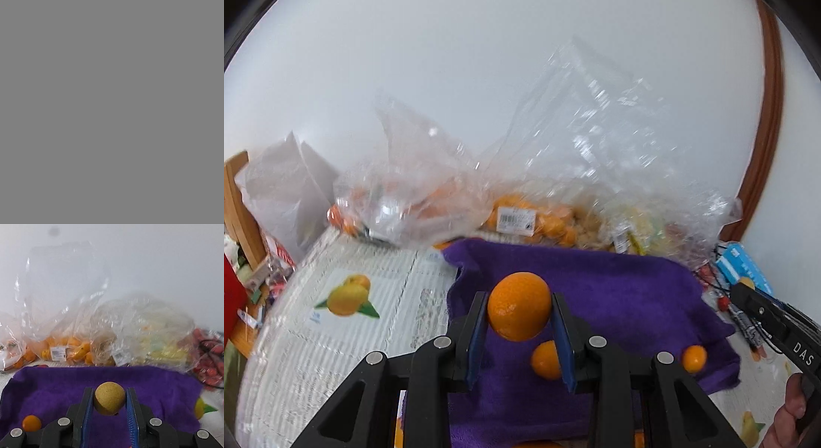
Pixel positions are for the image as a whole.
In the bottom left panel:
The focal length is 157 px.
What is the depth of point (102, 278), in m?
0.260
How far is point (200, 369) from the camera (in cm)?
27.6
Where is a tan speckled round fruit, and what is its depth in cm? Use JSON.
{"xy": [109, 401], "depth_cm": 10.9}
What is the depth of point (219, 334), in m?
0.367
